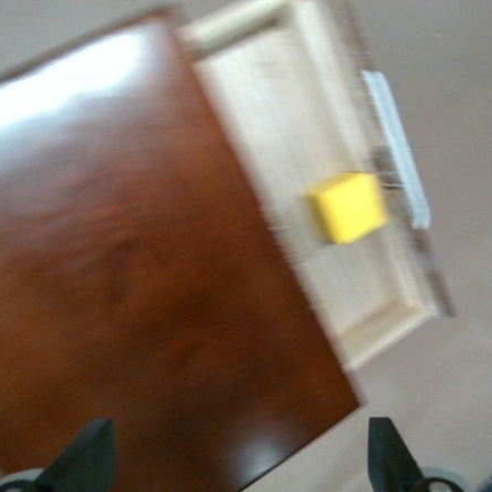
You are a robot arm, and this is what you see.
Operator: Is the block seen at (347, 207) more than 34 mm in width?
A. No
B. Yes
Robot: B.
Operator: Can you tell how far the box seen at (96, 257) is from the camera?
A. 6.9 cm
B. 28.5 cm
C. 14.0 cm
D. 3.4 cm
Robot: B.
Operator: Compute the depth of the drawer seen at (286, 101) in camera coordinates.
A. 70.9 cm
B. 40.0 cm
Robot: B.
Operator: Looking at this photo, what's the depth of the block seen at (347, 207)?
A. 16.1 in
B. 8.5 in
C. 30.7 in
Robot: A.
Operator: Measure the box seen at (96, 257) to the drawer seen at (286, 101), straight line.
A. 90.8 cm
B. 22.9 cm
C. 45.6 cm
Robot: B.
